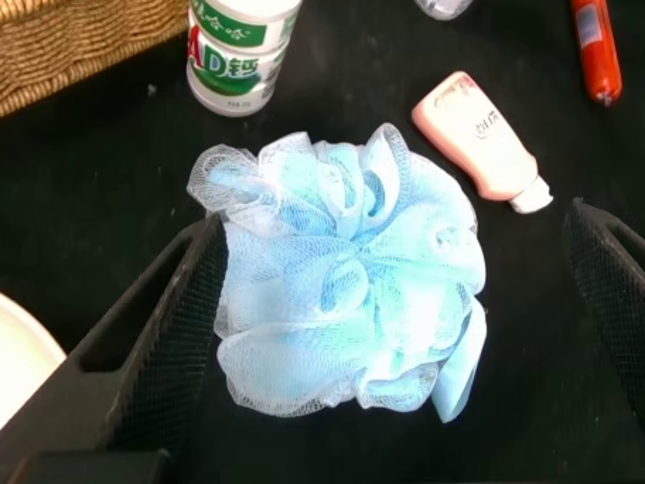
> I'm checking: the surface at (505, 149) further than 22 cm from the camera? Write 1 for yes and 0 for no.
1
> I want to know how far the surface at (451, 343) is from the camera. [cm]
19.0 cm
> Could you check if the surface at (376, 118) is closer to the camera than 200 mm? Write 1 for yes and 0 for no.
0
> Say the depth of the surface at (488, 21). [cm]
37.7 cm
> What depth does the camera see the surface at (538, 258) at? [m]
0.326 m
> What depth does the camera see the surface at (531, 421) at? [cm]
28.9 cm
